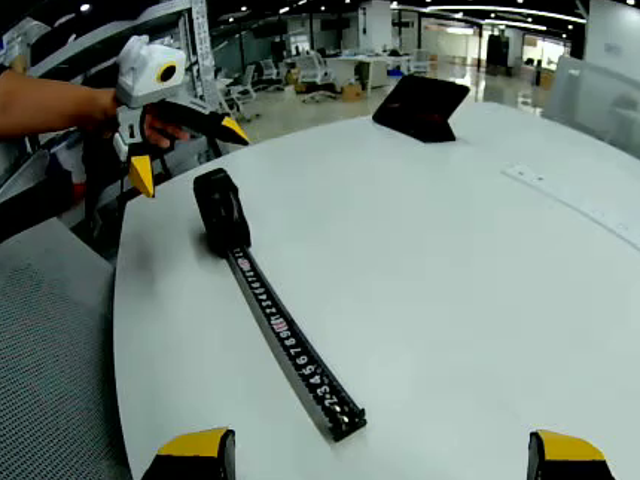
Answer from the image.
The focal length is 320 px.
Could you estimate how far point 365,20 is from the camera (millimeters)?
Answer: approximately 4587 millimeters
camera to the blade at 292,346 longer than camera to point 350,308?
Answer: no
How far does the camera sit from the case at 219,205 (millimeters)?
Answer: approximately 333 millimeters
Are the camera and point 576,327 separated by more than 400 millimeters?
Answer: no
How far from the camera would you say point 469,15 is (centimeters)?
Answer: approximately 444.0 centimeters
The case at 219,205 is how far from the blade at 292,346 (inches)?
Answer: approximately 7.3 inches
